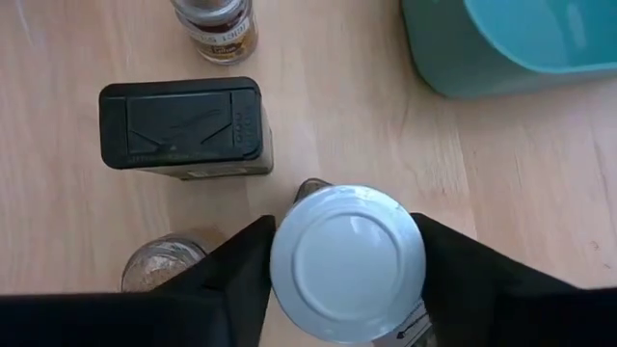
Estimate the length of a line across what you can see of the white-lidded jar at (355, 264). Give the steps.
True size ≈ 4.3 cm
Edges: (270, 264), (425, 264)
Apparent size = 425 - 270 = 155 px
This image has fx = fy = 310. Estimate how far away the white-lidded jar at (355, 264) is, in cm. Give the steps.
Distance from the camera = focal length × true size / apparent size = 310 × 4.3 / 155 = 8.6 cm
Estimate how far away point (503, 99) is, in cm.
20.4
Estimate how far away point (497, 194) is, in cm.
19.9
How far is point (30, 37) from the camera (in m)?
0.186
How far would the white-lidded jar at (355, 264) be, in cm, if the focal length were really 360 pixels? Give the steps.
Distance from the camera = focal length × true size / apparent size = 360 × 4.3 / 155 = 10.0 cm
